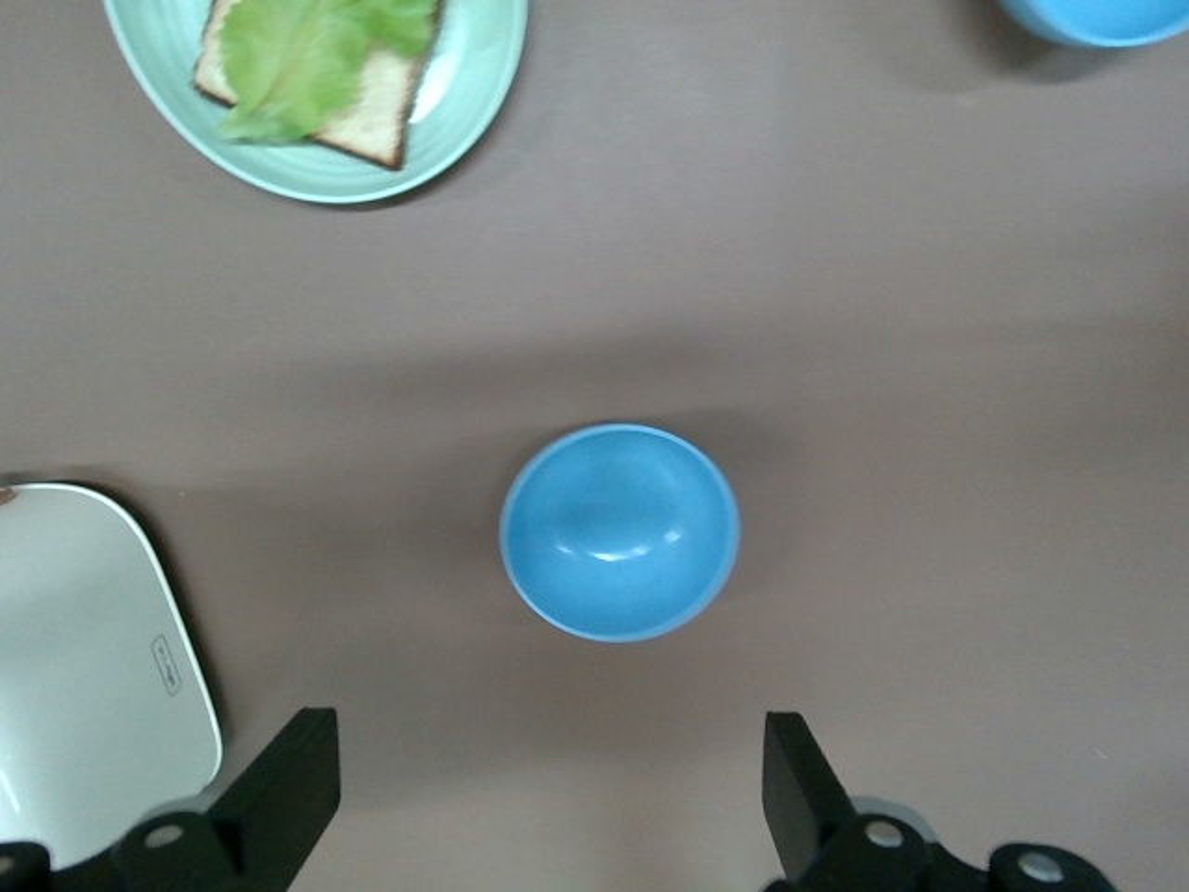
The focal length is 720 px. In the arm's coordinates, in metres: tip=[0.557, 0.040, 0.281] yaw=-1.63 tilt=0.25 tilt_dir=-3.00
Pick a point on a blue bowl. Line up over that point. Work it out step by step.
Blue bowl: at (621, 519)
Where the gripper would land: (557, 401)
Gap right in the picture ≈ 0.037 m
Gap up in the picture ≈ -0.075 m
Picture right, in the arm's axes = (cos(yaw), sin(yaw)) = (cos(-1.63), sin(-1.63)) = (-0.059, -0.998)
Picture up, in the arm's axes = (-sin(yaw), cos(yaw)) = (0.998, -0.059)
Move = gap right × picture right + gap up × picture up = 0.037 × (-0.059, -0.998) + (-0.075) × (0.998, -0.059) = (-0.077, -0.033) m
New position = tip + move = (0.557, 0.040) + (-0.077, -0.033) = (0.480, 0.007) m
Distance to move = √((-0.077)² + (-0.033)²) = 0.084 m
Lined up before the move (within 0.02 m)? 0.084 ≥ 0.02, so no
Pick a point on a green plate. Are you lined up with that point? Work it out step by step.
Green plate: at (158, 32)
Where the gripper would land: (557, 401)
Gap right in the picture ≈ -0.191 m
Gap up in the picture ≈ 0.198 m
Picture right, in the arm's axes = (cos(yaw), sin(yaw)) = (cos(-1.63), sin(-1.63)) = (-0.059, -0.998)
Picture up, in the arm's axes = (-sin(yaw), cos(yaw)) = (0.998, -0.059)
Move = gap right × picture right + gap up × picture up = -0.191 × (-0.059, -0.998) + 0.198 × (0.998, -0.059) = (0.209, 0.179) m
New position = tip + move = (0.557, 0.040) + (0.209, 0.179) = (0.766, 0.219) m
Distance to move = √(0.209² + 0.179²) = 0.275 m
Lined up (within 0.02 m)? 0.275 ≥ 0.02, so no
